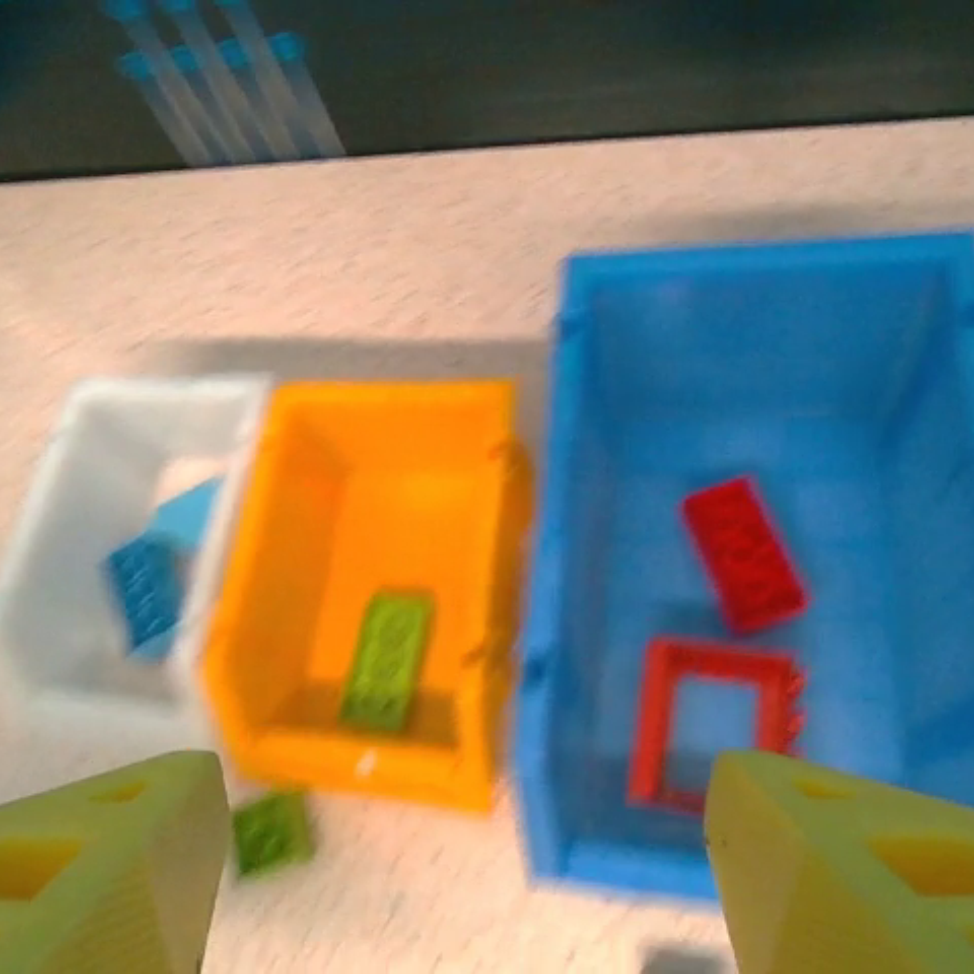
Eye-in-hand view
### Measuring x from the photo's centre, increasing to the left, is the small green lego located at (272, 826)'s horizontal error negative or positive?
positive

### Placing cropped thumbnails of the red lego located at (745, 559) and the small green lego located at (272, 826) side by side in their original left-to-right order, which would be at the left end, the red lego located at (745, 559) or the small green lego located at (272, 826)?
the small green lego

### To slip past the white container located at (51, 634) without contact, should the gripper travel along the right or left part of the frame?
right

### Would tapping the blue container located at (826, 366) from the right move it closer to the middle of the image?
yes

